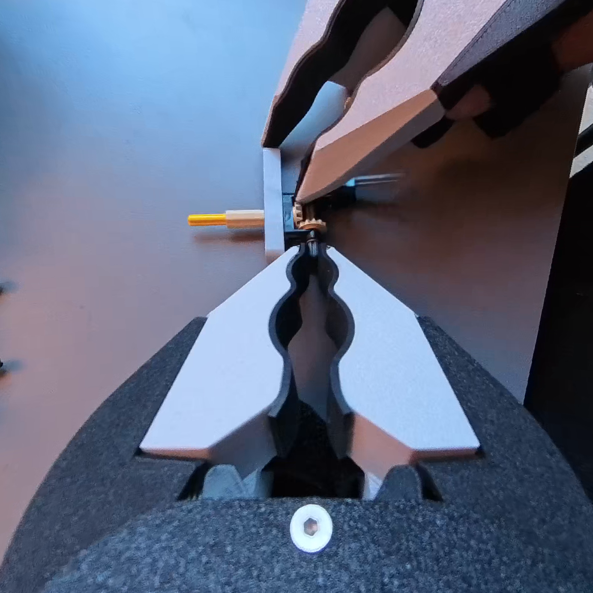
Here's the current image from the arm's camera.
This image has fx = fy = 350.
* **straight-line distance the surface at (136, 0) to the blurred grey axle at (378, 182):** 6.2 inches
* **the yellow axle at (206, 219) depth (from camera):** 5.8 inches
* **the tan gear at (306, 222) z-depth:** 5.8 inches
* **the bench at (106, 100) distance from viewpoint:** 6.5 inches
